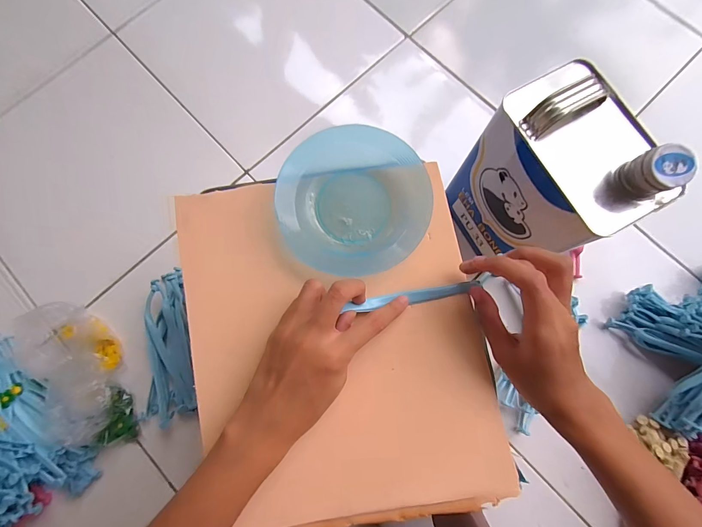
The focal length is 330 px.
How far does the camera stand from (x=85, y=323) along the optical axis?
47.2cm

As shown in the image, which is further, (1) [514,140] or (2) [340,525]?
(1) [514,140]

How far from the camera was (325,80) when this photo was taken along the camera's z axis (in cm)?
115.3

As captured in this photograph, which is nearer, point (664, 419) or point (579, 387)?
point (579, 387)

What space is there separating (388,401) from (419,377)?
32 mm

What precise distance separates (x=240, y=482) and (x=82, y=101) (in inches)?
40.00

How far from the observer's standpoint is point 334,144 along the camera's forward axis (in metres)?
0.287

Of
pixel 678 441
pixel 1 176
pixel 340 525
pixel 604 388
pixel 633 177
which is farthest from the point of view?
pixel 1 176

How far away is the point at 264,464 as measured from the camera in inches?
8.96

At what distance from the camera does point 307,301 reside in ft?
0.815

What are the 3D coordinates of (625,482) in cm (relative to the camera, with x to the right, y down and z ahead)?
(18.9, 15.1, 22.5)

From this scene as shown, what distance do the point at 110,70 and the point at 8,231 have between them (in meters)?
0.545

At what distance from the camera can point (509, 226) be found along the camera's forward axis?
0.409 meters

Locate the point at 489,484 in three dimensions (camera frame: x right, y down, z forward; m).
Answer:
(0.103, 0.165, 0.244)

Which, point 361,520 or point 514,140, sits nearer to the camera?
point 361,520

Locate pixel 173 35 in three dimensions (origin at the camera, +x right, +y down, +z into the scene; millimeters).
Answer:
(-498, -638, 916)

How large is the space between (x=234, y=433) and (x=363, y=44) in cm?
122.3

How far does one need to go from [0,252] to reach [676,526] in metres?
0.875

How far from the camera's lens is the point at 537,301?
0.211 m

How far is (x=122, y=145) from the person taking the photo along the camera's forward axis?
92.2 centimetres

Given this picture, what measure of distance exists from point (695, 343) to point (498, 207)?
0.334 meters

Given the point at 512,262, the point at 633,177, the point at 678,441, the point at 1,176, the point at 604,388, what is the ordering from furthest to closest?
the point at 1,176 > the point at 604,388 > the point at 678,441 > the point at 633,177 > the point at 512,262

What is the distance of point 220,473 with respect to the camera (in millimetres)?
220
